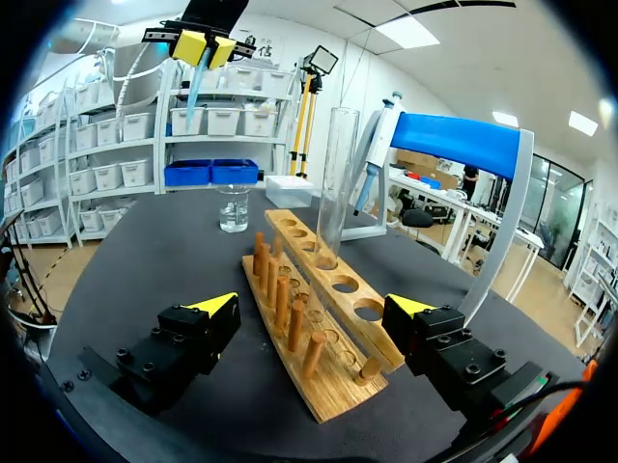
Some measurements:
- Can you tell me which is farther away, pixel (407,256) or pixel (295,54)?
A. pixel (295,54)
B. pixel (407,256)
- A
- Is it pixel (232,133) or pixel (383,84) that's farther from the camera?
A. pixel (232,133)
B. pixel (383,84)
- B
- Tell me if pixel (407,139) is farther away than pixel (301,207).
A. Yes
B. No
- B
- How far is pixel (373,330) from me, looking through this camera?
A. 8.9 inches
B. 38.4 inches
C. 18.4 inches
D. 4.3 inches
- D
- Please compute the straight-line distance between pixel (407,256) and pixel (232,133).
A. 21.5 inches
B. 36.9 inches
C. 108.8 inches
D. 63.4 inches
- D
